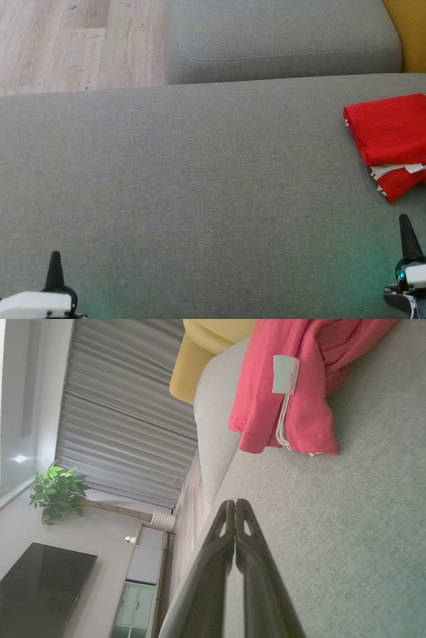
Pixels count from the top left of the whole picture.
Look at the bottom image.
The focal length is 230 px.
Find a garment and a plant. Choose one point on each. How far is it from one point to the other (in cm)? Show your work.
Garment: at (302, 372), depth ≈ 16.9 cm
Plant: at (58, 491), depth ≈ 289.5 cm
Offset across the image ≈ 229.0 cm
Depth offset = 289.5 - 16.9 = 272.6 cm
Straight-line distance = √(offset across the image² + depth offset²) = √(229.0² + 272.6²) = 356.0 cm
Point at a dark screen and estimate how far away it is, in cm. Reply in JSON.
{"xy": [34, 591], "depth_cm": 212.2}
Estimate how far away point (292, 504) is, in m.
0.208
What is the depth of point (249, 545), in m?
0.076
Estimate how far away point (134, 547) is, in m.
2.765
